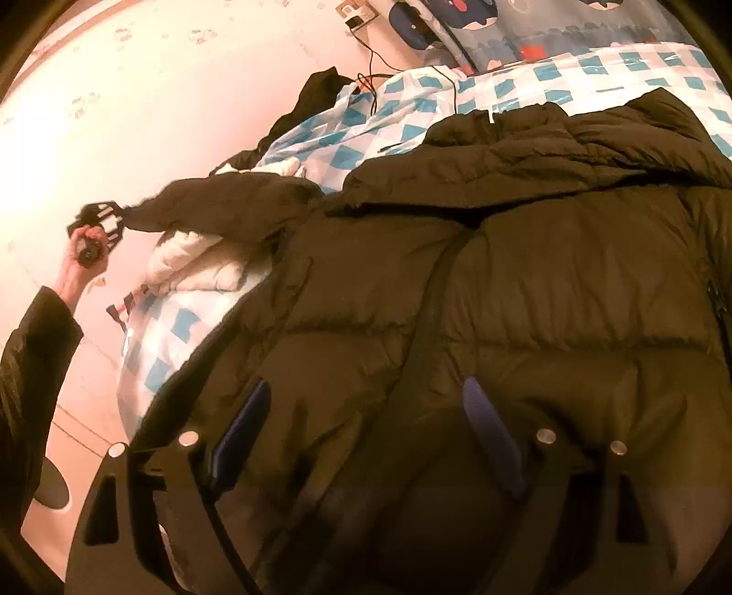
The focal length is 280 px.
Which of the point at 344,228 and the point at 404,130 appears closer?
the point at 344,228

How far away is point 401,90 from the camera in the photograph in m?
0.558

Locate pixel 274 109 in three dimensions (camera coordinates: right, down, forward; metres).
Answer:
(-0.353, -0.731, 0.816)

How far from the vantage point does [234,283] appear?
1.466ft

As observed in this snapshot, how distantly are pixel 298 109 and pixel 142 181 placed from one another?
485 mm

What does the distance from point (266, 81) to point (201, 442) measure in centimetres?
119.1

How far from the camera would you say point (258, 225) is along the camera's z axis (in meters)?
0.386

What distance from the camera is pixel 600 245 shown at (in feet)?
0.438

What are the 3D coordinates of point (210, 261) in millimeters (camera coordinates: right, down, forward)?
(-281, -81, 438)

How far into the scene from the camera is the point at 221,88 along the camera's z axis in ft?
2.151

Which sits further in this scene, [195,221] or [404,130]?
[404,130]

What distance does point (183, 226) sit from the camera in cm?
36.3

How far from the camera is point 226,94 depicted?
0.674 metres

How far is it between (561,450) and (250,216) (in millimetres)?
438

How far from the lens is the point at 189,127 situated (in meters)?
0.614

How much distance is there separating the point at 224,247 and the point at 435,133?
1.368 feet

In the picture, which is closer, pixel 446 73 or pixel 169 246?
pixel 169 246
